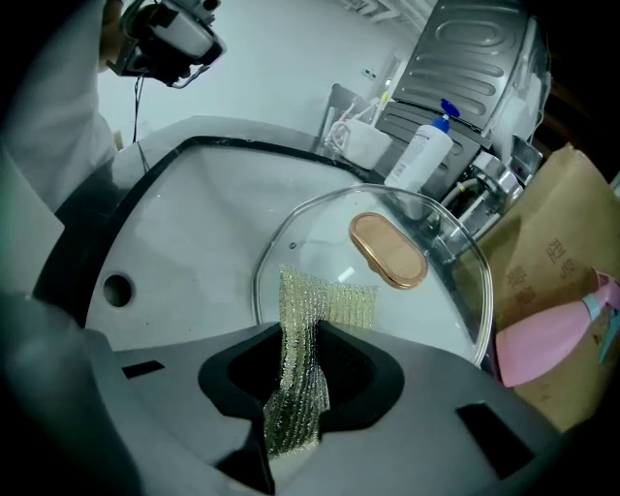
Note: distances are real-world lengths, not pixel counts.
Next, the distance between point (215, 163) and point (208, 170).
-> 1.5 cm.
which one closer to camera, point (437, 282) or point (208, 170)?
a. point (437, 282)
b. point (208, 170)
-> a
Point (383, 121) — depth?
a. 110.2 cm
b. 54.4 cm
c. 26.8 cm
-> b
